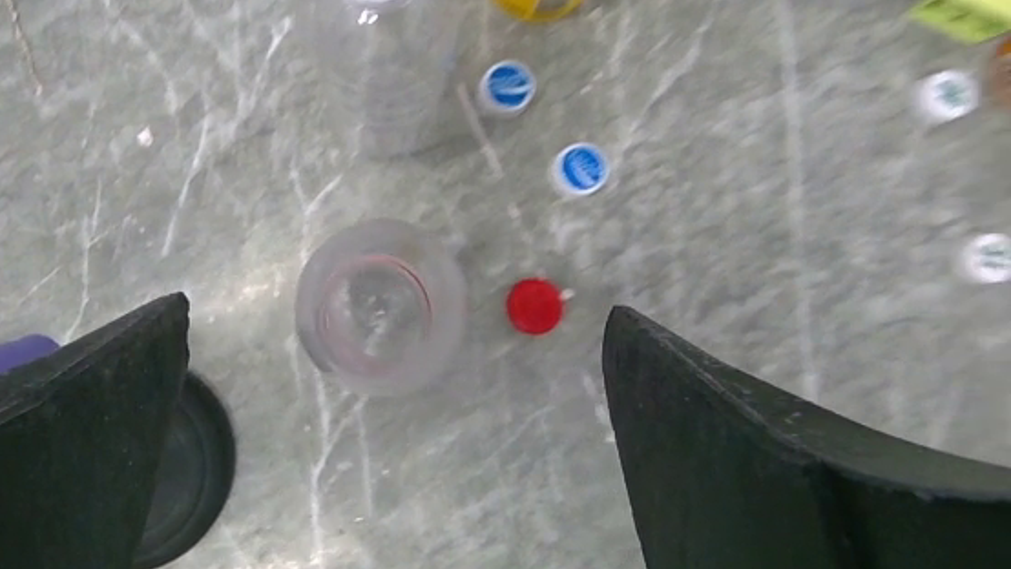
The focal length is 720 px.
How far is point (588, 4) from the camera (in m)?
0.43
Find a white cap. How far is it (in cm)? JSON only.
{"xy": [948, 93], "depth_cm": 41.8}
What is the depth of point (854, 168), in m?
0.42
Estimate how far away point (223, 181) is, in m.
0.41
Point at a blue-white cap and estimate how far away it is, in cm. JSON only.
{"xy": [579, 166], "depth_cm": 40.1}
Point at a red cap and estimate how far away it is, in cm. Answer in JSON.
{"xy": [533, 303], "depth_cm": 39.6}
